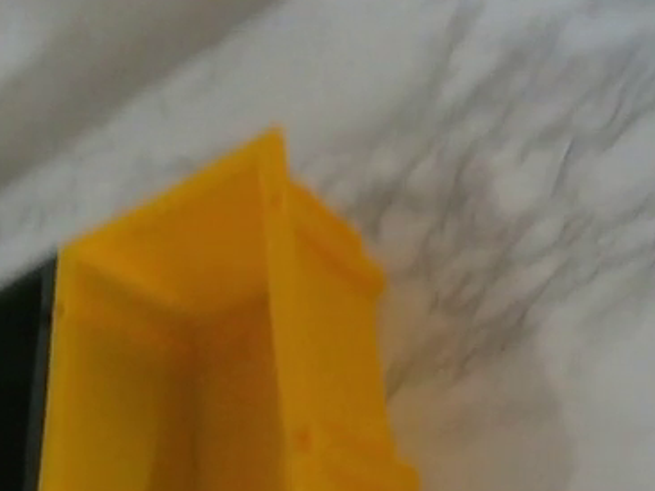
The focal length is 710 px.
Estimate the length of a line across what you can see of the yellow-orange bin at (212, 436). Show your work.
True span: about 13.2 cm
Opposite edges: (45, 430), (381, 383)
Apparent span = sqrt((381 - 45)^2 + (430 - 383)^2) = 339 px
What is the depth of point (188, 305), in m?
0.345
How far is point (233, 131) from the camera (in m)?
0.402
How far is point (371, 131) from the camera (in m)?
0.341
